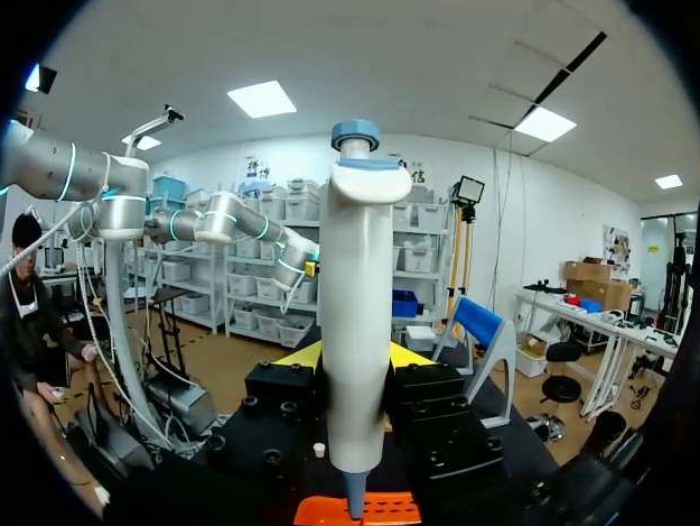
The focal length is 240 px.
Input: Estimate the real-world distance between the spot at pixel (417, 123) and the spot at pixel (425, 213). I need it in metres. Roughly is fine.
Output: 1.2 m
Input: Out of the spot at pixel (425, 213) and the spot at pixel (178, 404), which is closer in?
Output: The spot at pixel (178, 404)
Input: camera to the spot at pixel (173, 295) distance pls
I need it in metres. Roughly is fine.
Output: 1.4 m
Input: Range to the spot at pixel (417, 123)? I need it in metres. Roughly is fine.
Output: 2.3 m
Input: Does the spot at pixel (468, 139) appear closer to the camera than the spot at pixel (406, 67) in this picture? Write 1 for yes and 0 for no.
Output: 0
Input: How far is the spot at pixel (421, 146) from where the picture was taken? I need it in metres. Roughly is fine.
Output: 2.6 m
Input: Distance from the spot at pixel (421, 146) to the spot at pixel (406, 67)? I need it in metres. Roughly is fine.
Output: 1.3 m
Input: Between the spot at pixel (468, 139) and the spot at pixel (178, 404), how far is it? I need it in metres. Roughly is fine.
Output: 3.7 m
